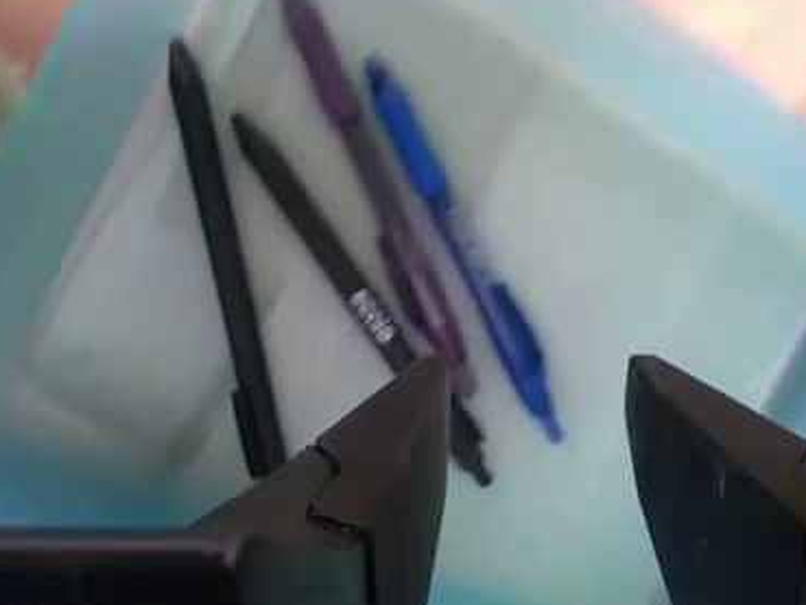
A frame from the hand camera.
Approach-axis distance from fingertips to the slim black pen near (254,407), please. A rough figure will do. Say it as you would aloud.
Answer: ten centimetres
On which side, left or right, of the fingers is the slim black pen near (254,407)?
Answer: left
